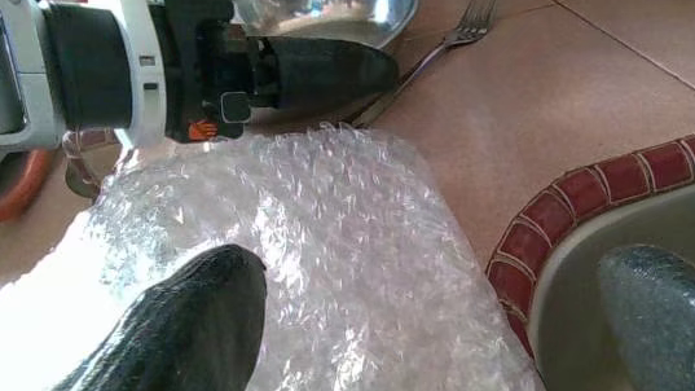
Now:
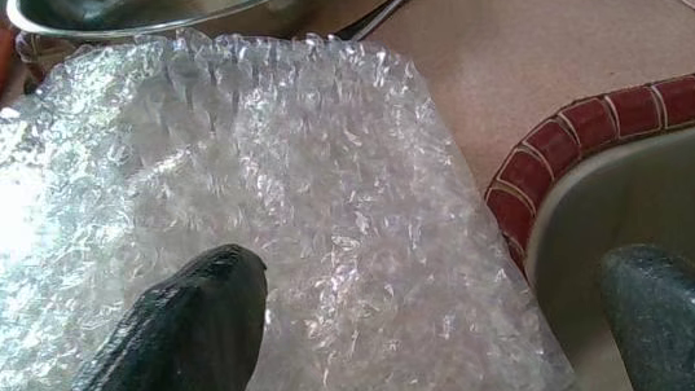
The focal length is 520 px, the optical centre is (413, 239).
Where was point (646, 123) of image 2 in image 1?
[635, 188]
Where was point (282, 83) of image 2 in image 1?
[299, 171]
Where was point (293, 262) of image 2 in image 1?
[308, 329]
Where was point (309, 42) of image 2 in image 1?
[323, 131]
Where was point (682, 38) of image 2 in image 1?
[665, 105]
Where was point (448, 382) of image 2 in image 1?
out of view
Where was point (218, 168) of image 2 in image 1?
hidden
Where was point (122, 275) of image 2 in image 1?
hidden
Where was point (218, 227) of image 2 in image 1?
hidden
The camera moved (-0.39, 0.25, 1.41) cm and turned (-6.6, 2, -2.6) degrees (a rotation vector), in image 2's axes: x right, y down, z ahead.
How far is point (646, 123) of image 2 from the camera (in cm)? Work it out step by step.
Same point in image 1: (635, 188)
Lens distortion: small
Without the rotation = (635, 188) rotated by (6.6, -2, 2.6) degrees = (621, 138)
Parallax in x = 621 - 646 = -25 px
Pixels from centre = 621 - 413 = 208 px
Depth = (focal length * move right - pixels from centre * move ahead) / parallax = (520 * (-0.39) - 208 * 1.41) / (-25) = (-202.8 - 293.28) / (-25) = -496.08 / (-25) = 19.8 cm
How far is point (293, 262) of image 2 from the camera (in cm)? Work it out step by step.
Same point in image 1: (308, 329)
Lens distortion: small
Without the rotation = (308, 329) rotated by (6.6, -2, 2.6) degrees = (288, 264)
Parallax in x = 288 - 293 = -5 px, too small to triangulate
Depth ≈ 11.9 cm
